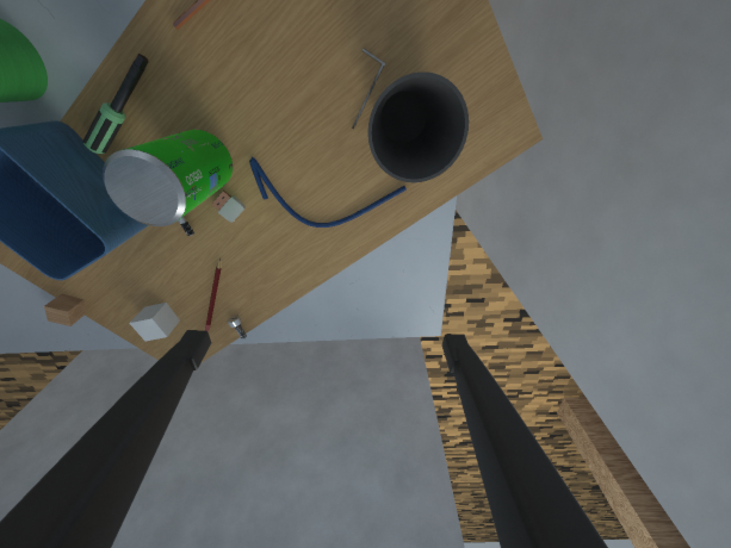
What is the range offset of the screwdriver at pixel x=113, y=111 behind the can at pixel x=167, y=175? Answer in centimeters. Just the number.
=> 6.7
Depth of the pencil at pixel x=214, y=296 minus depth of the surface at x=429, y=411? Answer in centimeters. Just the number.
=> -19.2
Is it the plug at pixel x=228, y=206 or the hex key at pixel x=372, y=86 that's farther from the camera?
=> plug
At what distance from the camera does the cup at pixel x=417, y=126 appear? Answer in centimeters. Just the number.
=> 33.8
